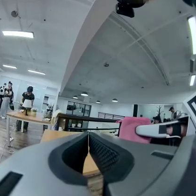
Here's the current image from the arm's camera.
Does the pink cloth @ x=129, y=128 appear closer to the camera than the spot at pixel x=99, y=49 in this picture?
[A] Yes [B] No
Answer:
[A] Yes
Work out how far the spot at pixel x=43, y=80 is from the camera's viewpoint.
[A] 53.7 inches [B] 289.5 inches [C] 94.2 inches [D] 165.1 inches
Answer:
[D] 165.1 inches
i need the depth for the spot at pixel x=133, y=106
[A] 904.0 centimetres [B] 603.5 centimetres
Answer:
[B] 603.5 centimetres
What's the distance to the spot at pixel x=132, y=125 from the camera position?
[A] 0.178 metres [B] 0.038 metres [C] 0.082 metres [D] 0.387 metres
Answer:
[A] 0.178 metres
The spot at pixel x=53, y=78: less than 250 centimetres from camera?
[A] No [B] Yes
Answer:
[A] No
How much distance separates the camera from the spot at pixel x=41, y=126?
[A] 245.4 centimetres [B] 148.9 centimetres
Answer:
[A] 245.4 centimetres
